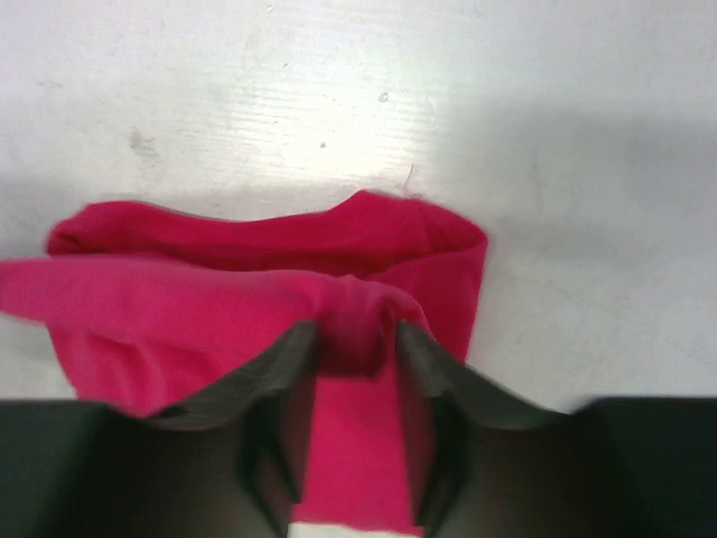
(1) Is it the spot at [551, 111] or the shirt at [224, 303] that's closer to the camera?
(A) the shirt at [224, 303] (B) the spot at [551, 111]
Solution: (A) the shirt at [224, 303]
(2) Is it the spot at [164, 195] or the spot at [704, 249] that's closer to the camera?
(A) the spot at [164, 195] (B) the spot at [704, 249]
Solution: (B) the spot at [704, 249]
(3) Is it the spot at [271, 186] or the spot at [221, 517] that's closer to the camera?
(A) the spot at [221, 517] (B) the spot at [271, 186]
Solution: (A) the spot at [221, 517]
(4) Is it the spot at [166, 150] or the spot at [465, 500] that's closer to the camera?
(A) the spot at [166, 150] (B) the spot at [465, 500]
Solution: (B) the spot at [465, 500]
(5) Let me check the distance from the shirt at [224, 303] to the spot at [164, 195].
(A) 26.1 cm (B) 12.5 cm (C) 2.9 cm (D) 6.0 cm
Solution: (B) 12.5 cm
